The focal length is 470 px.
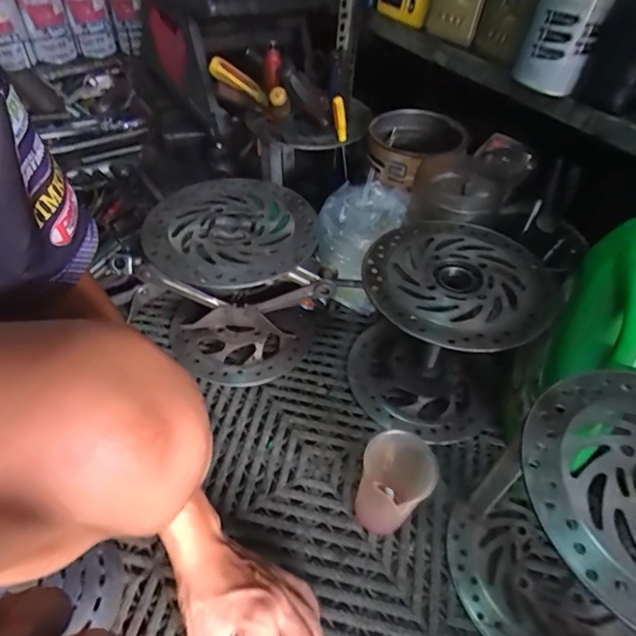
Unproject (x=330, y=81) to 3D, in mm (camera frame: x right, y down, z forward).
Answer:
(22, -409, 808)

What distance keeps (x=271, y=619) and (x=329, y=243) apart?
475 millimetres

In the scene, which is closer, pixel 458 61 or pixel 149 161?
pixel 458 61

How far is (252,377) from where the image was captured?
66.2cm

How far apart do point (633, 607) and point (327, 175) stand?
36.25 inches

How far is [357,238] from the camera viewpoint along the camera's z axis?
67.6cm

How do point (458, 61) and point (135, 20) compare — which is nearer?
point (458, 61)

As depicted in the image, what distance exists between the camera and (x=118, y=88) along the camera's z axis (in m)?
1.177

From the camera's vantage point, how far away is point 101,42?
1235mm

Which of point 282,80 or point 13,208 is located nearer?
point 13,208

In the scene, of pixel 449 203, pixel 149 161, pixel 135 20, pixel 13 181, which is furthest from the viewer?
pixel 135 20

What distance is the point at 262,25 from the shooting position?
0.821 m

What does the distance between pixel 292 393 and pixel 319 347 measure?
0.093 metres

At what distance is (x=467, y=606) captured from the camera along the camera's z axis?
48.7cm

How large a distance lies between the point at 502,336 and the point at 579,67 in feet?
1.466

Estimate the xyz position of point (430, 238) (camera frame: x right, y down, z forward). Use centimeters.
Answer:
(14.1, -10.1, 59.1)

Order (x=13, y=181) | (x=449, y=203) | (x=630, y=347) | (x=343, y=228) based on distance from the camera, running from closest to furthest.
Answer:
(x=13, y=181) → (x=630, y=347) → (x=449, y=203) → (x=343, y=228)

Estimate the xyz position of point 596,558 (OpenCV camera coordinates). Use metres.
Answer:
(0.188, 0.162, 0.315)

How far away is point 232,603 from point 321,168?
0.880 metres

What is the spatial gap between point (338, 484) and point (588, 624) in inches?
11.38

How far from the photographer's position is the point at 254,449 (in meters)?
0.592

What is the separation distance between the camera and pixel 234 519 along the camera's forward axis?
528 mm

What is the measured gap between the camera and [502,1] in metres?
0.711
